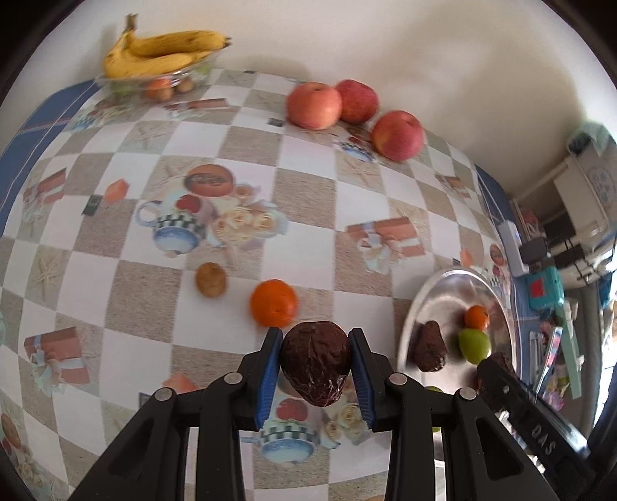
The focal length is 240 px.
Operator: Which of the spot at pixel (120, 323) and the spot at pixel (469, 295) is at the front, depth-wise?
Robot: The spot at pixel (120, 323).
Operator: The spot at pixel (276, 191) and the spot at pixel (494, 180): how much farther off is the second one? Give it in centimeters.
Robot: 26.0 cm.
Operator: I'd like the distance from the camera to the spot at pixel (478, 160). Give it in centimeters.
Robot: 45.1 cm.
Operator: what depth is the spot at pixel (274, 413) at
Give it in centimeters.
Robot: 16.3 cm.
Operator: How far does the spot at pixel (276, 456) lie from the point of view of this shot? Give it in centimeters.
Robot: 14.9 cm.
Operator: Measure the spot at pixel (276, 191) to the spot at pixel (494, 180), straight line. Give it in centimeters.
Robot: 63.5 cm.
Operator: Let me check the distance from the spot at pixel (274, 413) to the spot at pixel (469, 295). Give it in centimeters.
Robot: 27.1 cm.
